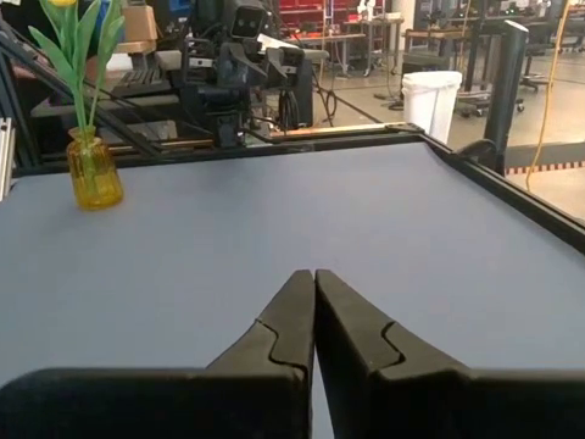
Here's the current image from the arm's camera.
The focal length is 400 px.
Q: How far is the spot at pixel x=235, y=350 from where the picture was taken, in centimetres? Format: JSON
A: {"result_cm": 6.3}
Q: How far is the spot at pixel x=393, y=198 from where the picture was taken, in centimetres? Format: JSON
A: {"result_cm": 55.5}
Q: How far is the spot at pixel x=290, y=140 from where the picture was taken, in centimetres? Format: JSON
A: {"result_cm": 76.5}
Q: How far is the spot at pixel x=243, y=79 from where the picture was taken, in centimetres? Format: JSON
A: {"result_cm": 51.6}
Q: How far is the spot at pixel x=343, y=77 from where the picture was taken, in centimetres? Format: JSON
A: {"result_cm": 494.5}
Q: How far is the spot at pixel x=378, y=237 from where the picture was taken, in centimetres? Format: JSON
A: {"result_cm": 46.0}
